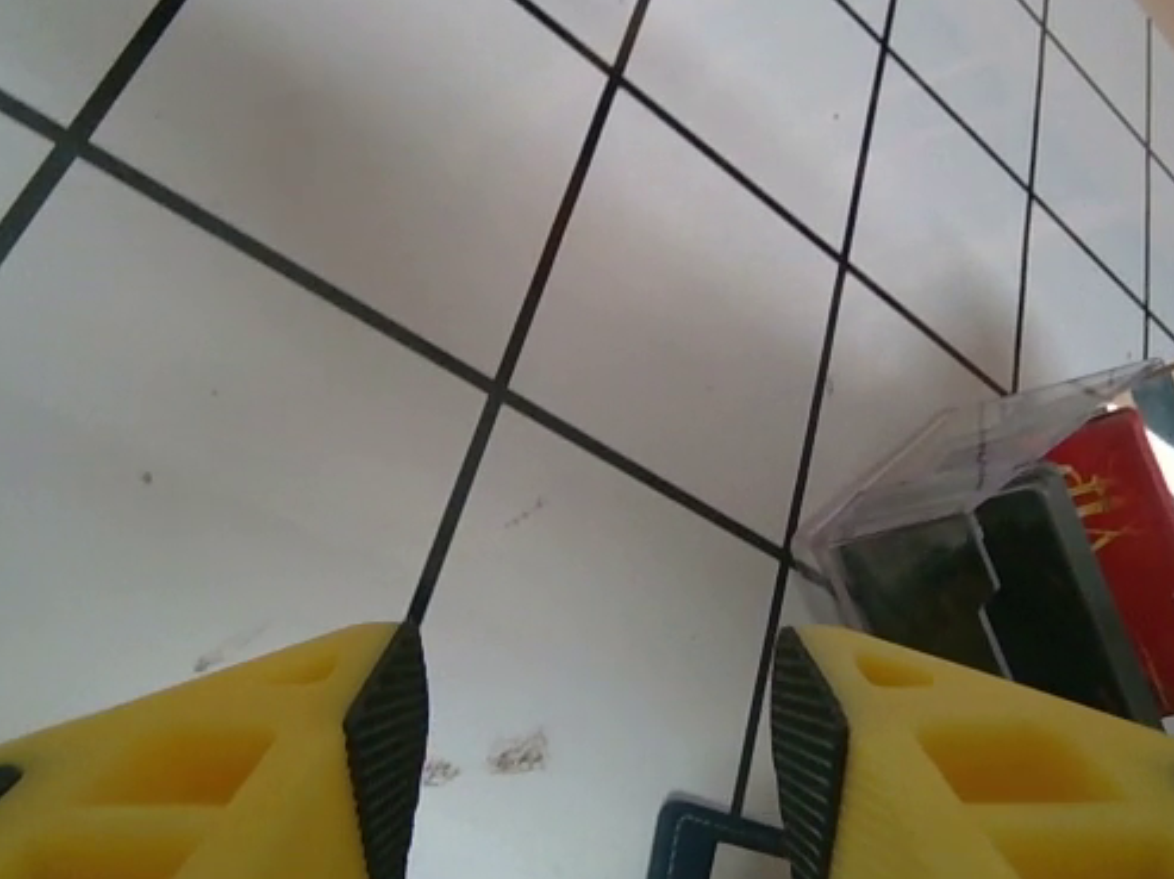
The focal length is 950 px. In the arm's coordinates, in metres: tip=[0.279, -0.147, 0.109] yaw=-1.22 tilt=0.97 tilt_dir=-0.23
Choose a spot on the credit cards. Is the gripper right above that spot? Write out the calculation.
Credit cards: pixel (1151, 570)
Going straight down, the gripper lands at: (250, 643)
Offset right in the picture ≈ 0.226 m
Offset up in the picture ≈ 0.016 m
Picture right, in the arm's axes = (cos(yaw), sin(yaw)) = (cos(-1.22), sin(-1.22)) = (0.344, -0.939)
Picture up, in the arm's axes = (-sin(yaw), cos(yaw)) = (0.939, 0.344)
Move = offset right * picture right + offset up * picture up = 0.226 * (0.344, -0.939) + 0.016 * (0.939, 0.344) = (0.093, -0.207) m
Goal = tip + move = (0.279, -0.147) + (0.093, -0.207) = (0.372, -0.354) m
Distance to move = sqrt(0.093^2 + (-0.207)^2) = 0.227 m
Lined up (within 0.02 m)? 0.227 >= 0.02, so no
